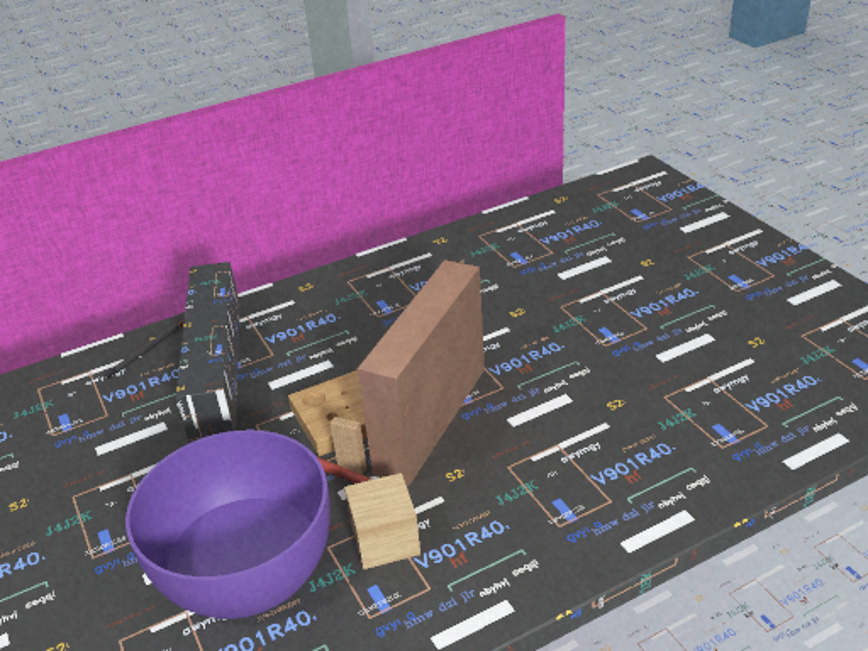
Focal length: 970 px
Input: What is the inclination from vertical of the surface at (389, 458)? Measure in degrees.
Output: About 0°
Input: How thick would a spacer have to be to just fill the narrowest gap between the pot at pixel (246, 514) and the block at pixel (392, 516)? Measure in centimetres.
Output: About 1.5 cm
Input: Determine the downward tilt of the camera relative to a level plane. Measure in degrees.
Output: About 37°
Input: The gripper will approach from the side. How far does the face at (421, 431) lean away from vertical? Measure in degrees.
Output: About 0°
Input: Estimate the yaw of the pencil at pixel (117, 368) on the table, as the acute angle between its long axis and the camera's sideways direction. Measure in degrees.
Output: About 55°
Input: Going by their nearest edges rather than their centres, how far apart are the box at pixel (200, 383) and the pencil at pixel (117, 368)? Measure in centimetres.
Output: About 1.4 cm
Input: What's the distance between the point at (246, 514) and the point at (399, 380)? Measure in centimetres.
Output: About 19.8 cm
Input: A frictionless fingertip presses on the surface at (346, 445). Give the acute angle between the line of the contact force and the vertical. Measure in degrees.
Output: About 90°
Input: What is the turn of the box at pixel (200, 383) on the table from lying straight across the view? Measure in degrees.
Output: About 82°
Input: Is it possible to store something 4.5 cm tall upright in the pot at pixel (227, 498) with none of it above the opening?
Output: Yes
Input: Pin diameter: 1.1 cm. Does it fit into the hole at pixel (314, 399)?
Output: Yes
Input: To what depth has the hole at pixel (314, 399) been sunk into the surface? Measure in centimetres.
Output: About 0.7 cm
